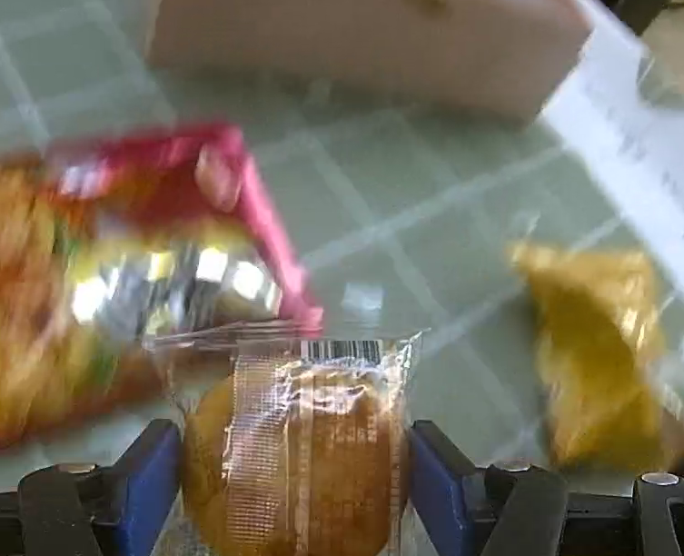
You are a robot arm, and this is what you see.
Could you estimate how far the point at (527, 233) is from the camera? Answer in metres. 0.299m
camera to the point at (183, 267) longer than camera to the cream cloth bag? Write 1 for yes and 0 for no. No cream cloth bag in this image
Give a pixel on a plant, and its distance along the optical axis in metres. Not in frame
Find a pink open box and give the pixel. (360, 27)
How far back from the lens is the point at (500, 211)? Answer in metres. 0.300m
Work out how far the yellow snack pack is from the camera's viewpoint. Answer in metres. 0.246m
